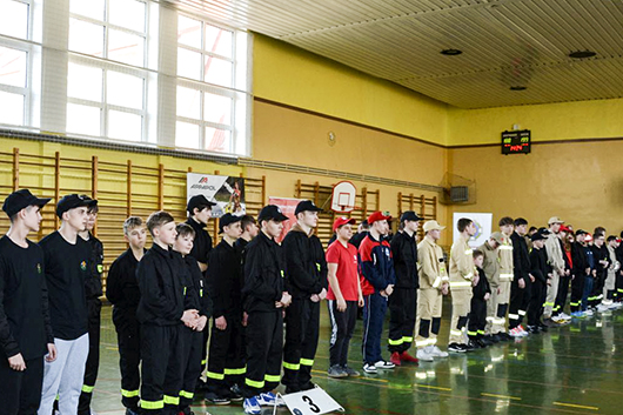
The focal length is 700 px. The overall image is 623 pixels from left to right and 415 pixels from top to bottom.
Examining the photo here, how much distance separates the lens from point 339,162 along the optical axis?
22.4 meters

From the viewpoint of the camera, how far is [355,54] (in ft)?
67.7

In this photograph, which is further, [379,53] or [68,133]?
[379,53]

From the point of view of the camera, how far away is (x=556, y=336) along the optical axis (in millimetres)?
12558

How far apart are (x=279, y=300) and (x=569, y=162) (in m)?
22.3

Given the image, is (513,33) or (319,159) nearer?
(513,33)

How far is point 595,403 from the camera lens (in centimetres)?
745

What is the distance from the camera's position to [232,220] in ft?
24.5

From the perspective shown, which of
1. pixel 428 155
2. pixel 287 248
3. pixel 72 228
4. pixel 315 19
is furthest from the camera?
pixel 428 155

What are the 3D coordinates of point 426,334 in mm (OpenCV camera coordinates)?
(1656, 1837, 10113)

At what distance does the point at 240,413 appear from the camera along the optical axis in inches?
266

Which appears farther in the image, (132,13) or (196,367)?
(132,13)

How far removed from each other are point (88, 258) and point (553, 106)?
80.6 feet

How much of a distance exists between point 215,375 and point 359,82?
1731 cm

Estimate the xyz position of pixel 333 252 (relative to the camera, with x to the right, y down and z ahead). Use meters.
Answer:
(0.27, 0.55, 8.65)

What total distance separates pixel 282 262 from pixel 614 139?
22.2m

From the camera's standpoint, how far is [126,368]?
6.45 m

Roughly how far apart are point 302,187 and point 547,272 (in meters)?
9.06

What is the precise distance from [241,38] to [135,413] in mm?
14135

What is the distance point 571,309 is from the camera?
638 inches

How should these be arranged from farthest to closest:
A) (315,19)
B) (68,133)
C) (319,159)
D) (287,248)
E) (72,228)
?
1. (319,159)
2. (315,19)
3. (68,133)
4. (287,248)
5. (72,228)

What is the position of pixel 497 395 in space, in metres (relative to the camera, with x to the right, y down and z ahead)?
(2.06, 2.08, 7.72)

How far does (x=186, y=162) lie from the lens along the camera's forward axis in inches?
687
